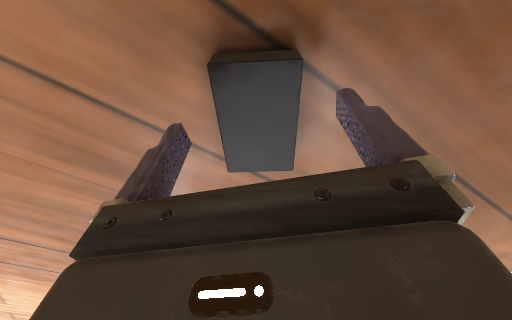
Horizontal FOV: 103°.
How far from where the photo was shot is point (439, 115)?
202mm

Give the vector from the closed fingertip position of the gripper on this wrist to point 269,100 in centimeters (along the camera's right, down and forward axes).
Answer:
(1.0, -1.8, 1.4)

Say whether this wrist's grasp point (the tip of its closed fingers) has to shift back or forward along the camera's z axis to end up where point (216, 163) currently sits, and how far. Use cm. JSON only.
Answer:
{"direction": "forward", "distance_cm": 9.7}

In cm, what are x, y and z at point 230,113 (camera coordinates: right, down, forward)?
(-2.1, -3.9, 17.2)

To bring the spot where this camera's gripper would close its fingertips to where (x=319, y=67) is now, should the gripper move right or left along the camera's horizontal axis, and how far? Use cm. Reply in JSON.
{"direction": "right", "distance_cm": 5.3}

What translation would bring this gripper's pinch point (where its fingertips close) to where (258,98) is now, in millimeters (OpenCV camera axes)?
(1, -19, 13)

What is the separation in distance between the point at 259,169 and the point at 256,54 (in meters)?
0.107

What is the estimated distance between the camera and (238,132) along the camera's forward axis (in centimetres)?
18.4

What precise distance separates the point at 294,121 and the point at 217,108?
66mm

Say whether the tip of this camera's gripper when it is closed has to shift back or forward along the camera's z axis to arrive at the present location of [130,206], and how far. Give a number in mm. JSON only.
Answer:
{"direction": "back", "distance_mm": 76}

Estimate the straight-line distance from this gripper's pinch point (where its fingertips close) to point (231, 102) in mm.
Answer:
31

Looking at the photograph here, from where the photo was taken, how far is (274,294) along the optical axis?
0.043m

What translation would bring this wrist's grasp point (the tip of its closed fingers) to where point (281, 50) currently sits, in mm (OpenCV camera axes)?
(19, -58, 14)

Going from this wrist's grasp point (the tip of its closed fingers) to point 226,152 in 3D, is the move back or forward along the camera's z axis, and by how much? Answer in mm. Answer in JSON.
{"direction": "forward", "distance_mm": 49}

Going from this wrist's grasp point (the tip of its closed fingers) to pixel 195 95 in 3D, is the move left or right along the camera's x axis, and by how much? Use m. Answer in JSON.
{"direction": "left", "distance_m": 0.057}

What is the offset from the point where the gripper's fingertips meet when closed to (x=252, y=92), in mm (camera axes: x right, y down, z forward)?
(-4, -23, 10)

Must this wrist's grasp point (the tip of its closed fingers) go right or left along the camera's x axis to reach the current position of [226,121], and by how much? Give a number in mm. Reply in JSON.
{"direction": "left", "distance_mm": 26}

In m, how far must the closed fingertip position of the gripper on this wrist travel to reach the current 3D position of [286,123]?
0.038

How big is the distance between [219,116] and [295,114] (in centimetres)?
6.4

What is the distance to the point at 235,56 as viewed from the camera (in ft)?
0.514
